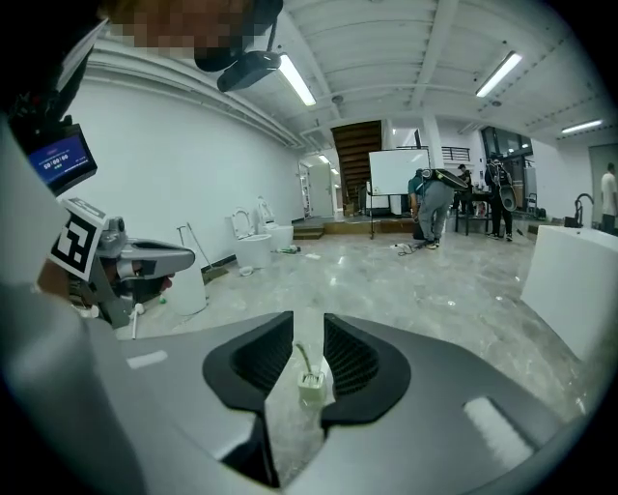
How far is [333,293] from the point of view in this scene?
3.669ft

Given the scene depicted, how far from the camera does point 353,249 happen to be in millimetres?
2154

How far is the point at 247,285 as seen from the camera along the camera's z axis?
1368mm

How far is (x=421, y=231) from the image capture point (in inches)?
87.31

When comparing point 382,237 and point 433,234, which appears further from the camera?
point 382,237

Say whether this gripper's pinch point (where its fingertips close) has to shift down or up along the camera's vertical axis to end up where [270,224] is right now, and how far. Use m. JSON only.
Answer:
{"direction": "up", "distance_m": 0.336}

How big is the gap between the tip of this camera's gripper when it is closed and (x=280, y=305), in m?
1.040

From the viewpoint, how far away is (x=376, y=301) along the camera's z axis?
3.093ft

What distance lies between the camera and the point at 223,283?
142.8 cm

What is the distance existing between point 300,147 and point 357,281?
13.134ft

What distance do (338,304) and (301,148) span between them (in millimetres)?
4861

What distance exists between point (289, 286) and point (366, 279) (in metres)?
0.713

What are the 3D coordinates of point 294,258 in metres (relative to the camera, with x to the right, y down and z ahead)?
(-0.218, 0.259, 2.053)

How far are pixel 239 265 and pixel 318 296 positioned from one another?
1278 mm

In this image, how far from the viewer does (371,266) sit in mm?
1511

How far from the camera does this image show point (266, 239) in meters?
1.731

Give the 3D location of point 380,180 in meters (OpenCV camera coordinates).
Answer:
(1.359, -1.156, 2.518)

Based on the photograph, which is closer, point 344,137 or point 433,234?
point 433,234

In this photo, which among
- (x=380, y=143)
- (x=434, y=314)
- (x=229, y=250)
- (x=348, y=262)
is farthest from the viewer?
(x=380, y=143)

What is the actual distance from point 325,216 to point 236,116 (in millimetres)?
4159

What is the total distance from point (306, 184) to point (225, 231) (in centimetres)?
397.0

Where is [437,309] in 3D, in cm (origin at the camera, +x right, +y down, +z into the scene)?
(82.7, 45.0, 70.8)

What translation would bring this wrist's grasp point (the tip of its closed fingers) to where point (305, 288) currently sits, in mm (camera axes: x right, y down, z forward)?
(-34, 369, 1130)

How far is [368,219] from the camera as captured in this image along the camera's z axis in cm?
332.2

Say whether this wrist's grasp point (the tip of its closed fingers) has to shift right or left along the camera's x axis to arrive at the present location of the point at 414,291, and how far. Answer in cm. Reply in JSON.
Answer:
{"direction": "right", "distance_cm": 82.1}

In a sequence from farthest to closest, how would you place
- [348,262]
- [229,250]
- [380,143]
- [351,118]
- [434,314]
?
[380,143] > [351,118] > [229,250] > [348,262] > [434,314]
